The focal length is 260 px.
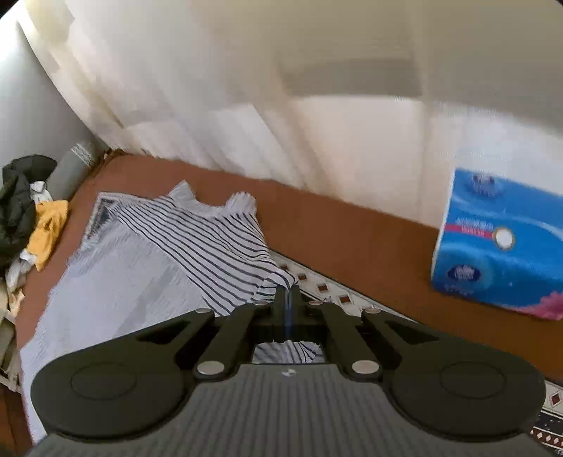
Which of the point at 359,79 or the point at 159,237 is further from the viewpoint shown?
the point at 159,237

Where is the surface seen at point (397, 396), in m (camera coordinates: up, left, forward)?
(-0.036, -0.024, 0.044)

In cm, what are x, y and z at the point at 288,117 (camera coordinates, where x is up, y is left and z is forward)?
(11.6, -0.2, 25.8)

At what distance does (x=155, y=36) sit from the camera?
0.806ft

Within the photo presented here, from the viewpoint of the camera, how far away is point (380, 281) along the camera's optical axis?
215 millimetres

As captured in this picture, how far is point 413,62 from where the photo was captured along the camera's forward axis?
5.60 inches

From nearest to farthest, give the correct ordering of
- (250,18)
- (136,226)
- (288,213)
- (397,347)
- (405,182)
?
(397,347)
(250,18)
(405,182)
(288,213)
(136,226)

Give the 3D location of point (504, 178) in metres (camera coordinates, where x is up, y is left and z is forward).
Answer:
(0.041, -0.178, 0.156)

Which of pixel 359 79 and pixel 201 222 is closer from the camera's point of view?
pixel 359 79

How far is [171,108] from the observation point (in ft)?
1.223

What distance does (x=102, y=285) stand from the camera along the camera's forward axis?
33.8cm

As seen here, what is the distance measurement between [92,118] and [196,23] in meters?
0.863

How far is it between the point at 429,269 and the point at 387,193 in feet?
0.300

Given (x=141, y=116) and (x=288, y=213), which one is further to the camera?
(x=141, y=116)

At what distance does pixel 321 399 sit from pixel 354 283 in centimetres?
18.5

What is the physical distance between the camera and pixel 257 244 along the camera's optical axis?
0.283 meters

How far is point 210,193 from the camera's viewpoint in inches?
16.12

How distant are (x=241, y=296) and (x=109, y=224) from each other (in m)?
0.388

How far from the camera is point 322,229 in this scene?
0.925 feet

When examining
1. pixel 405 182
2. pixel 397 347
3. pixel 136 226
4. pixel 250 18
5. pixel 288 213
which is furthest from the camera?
pixel 136 226

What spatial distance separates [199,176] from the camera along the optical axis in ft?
1.517

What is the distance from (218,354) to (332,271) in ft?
0.618

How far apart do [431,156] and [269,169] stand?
219 millimetres
